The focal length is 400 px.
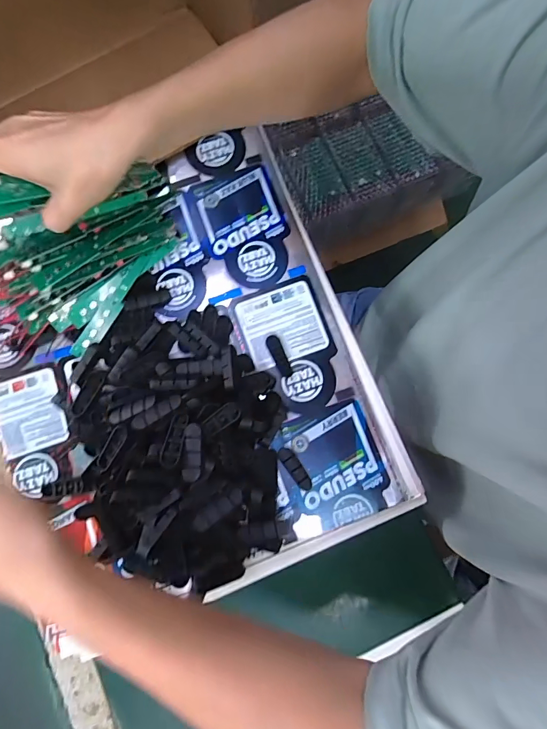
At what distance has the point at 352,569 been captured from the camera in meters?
0.438

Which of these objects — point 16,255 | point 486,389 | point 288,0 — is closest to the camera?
point 486,389

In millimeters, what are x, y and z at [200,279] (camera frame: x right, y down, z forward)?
(-81, -96, 449)

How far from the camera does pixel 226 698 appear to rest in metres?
0.230

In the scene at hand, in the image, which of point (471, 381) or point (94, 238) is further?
point (94, 238)

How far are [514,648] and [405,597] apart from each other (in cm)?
20.9

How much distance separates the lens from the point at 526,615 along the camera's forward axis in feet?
0.782

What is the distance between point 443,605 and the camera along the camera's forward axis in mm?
402

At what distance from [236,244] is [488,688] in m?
0.420

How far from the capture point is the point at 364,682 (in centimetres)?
25.2

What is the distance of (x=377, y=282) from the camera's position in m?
1.143

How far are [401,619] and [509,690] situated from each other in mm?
213

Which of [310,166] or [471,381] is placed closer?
[471,381]

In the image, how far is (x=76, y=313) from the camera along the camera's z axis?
423 mm

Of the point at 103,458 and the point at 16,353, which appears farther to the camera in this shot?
the point at 16,353

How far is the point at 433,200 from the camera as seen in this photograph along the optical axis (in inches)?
37.34

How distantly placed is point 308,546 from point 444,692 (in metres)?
0.197

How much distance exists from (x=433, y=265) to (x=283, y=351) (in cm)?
17.9

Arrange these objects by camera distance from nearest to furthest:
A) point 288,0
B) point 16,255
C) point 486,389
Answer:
point 486,389
point 16,255
point 288,0

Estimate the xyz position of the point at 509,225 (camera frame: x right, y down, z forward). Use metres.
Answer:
(0.184, -0.108, 0.311)

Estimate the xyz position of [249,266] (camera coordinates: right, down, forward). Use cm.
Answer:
(-2.7, -11.0, 44.9)

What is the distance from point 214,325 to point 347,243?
2.052 feet

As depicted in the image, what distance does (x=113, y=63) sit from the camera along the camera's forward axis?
1.686ft
